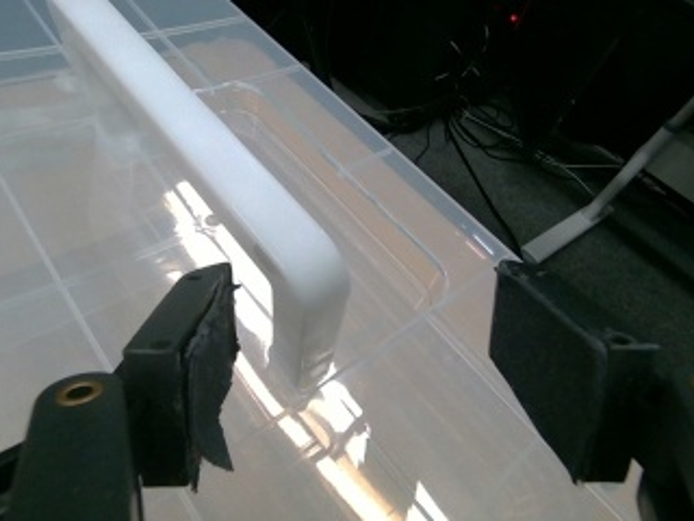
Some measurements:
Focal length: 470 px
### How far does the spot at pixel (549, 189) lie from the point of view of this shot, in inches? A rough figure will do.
Approximately 66 in.

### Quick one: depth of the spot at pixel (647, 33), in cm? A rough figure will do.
Approximately 156 cm.

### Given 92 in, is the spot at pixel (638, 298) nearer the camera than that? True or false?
True.

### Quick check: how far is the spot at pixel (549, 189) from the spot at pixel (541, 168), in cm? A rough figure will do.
Approximately 11 cm.

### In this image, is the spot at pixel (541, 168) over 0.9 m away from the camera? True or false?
True.

